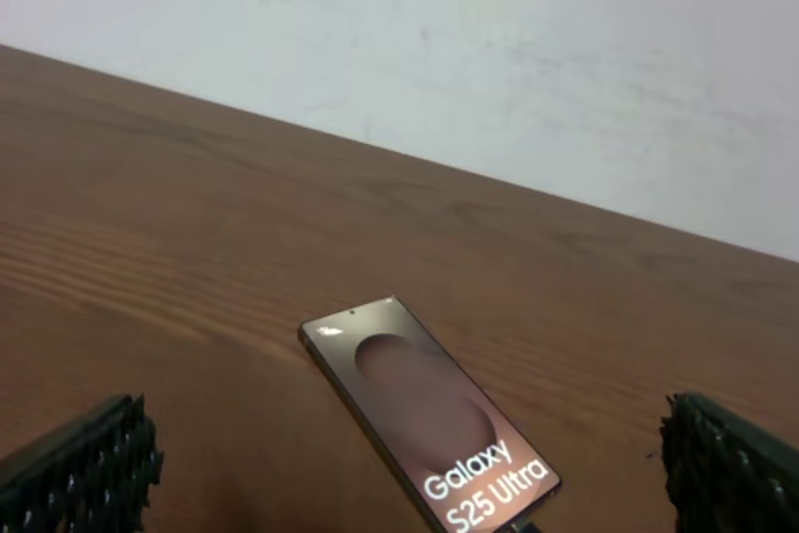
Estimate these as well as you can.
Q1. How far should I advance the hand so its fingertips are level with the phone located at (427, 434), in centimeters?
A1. 14.0 centimeters

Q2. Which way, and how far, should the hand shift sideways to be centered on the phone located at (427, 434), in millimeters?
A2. right 12 millimeters

